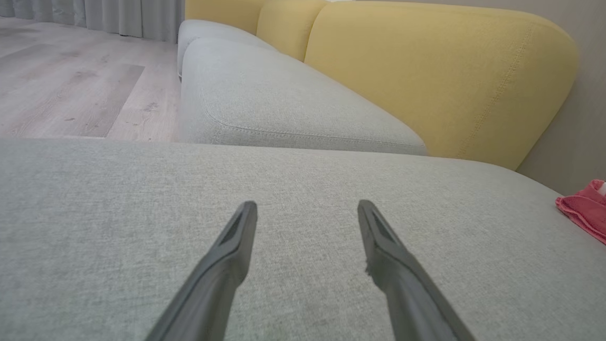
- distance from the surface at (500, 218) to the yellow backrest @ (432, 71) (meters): 0.588
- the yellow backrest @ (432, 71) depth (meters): 0.720
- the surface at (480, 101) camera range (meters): 0.607
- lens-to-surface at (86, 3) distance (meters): 2.589
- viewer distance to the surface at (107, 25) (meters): 2.713
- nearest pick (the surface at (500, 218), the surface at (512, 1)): surface at (500, 218)
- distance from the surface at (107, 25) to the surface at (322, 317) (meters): 3.664
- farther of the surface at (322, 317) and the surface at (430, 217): surface at (430, 217)
